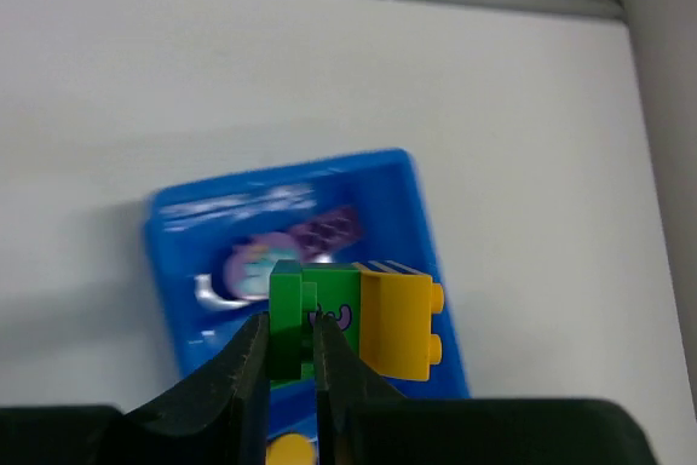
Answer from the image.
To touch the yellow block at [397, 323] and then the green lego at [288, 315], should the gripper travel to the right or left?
left

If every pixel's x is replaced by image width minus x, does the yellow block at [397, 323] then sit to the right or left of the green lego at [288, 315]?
left

